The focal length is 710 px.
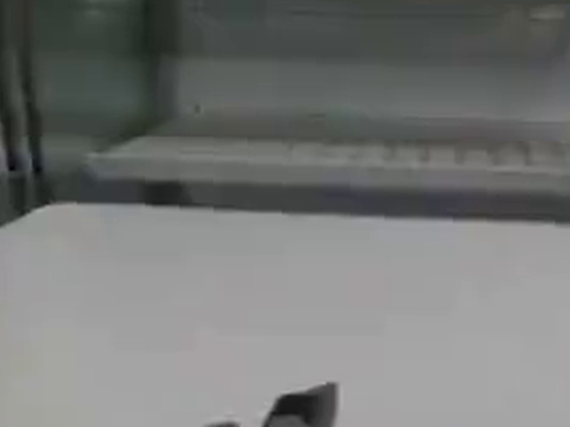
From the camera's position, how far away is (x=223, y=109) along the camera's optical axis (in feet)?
4.987

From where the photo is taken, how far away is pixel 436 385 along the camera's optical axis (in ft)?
1.238

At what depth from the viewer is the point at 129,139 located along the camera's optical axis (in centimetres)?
140.2

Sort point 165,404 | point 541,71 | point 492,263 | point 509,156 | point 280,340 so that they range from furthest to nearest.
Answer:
point 541,71 > point 509,156 > point 492,263 > point 280,340 > point 165,404

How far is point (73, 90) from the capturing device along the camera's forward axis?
47.09 inches

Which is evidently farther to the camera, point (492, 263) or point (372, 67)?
point (372, 67)

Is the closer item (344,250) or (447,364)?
(447,364)

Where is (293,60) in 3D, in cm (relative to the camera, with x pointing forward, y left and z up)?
(146.4, -2.3, 31.0)

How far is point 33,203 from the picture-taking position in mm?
1123

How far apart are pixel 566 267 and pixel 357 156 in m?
0.646

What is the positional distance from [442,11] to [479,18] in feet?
0.240

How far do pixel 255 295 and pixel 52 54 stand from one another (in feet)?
2.529

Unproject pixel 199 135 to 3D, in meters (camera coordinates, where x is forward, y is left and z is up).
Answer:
(1.331, 0.147, 0.140)

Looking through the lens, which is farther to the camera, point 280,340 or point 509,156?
point 509,156

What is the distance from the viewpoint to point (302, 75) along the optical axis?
1.468m

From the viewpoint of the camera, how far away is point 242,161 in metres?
1.143

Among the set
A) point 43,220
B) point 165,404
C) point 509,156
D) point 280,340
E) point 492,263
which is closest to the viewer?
point 165,404

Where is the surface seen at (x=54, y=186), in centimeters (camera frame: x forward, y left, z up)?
(115.0, 33.9, 3.9)

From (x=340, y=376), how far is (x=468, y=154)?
32.87 inches

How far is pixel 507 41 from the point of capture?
1.361m

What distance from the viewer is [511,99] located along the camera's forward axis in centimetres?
139.0

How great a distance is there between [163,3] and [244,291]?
1.098m

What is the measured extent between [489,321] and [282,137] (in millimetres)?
883
